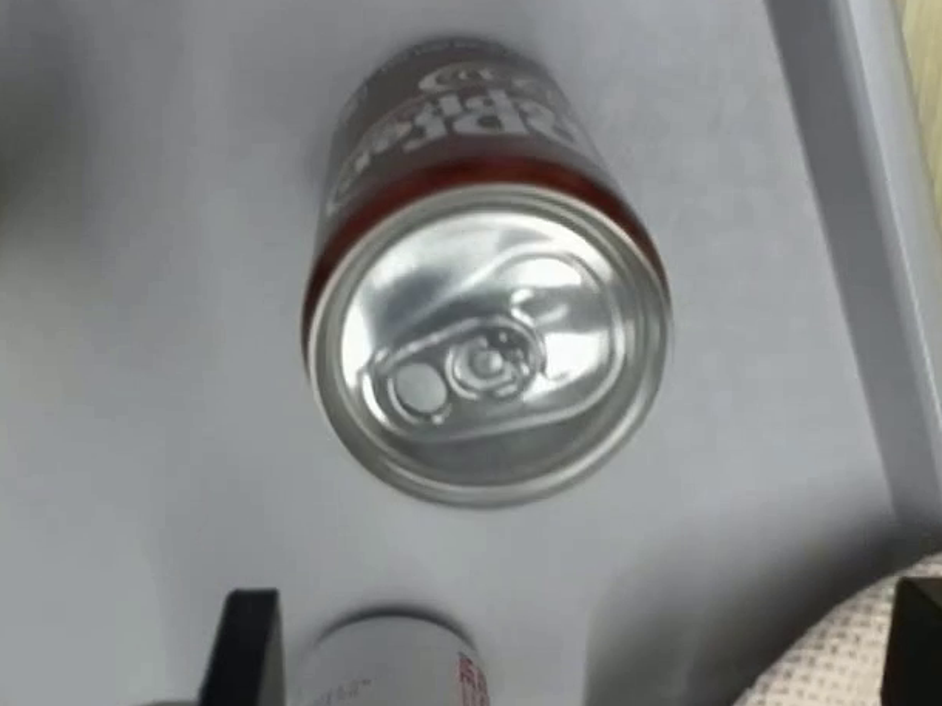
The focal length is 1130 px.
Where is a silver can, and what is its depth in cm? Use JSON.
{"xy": [490, 300], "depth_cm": 16.4}
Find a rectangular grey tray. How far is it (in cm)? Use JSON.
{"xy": [77, 470], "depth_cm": 29.7}
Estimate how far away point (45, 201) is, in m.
0.26
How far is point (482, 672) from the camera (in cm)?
32.0
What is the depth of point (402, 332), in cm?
16.6
